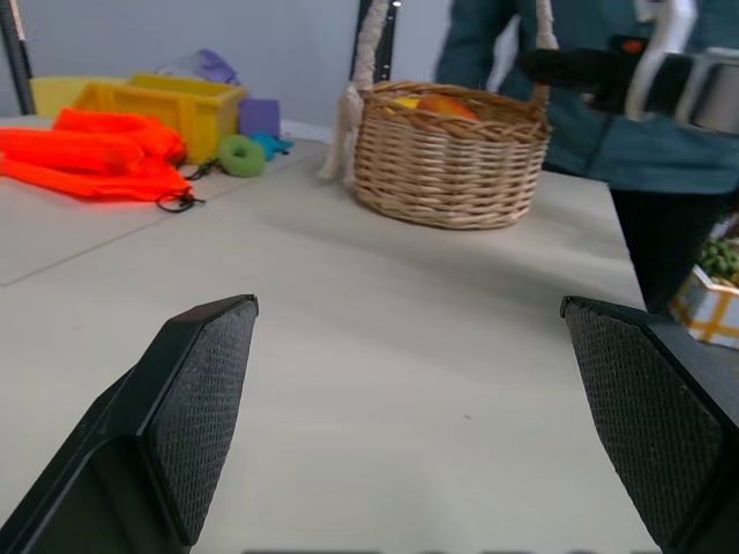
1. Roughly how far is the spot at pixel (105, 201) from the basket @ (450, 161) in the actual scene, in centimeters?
31.1cm
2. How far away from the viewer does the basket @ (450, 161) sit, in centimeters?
40.4cm
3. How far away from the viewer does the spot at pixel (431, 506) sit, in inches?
6.8in
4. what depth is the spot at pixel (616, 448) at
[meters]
0.082m
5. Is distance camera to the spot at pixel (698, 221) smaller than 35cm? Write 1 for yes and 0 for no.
0
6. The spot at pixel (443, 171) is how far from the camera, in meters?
0.409m
